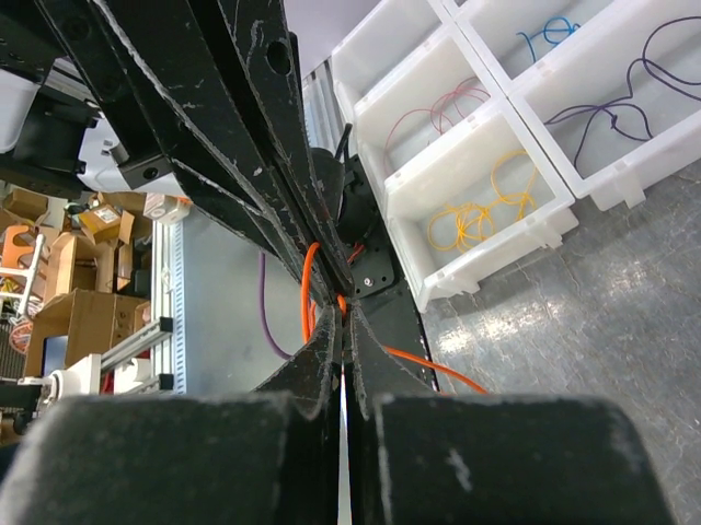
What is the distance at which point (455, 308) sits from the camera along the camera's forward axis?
454mm

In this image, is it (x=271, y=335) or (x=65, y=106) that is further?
(x=271, y=335)

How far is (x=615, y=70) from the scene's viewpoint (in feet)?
1.20

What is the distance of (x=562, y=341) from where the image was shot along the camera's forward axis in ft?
1.25

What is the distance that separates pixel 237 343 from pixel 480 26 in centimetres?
53.9

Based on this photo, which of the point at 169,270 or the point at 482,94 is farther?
the point at 169,270

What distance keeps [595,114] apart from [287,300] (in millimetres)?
434

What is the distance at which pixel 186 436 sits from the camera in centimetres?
3.2

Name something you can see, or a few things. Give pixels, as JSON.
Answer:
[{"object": "dark purple wire", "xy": [616, 117]}, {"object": "blue wire", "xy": [548, 24]}]

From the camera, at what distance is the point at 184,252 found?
0.85 meters

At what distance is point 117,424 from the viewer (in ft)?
0.11

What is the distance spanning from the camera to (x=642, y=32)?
0.34 meters

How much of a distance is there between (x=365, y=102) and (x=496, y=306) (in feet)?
0.90

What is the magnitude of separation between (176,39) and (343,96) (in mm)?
500

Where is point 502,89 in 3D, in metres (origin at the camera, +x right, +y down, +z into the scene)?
(0.140, -0.158, 0.387)

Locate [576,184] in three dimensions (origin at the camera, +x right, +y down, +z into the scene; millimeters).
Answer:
(175, -61, 326)

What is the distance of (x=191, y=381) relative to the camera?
734mm
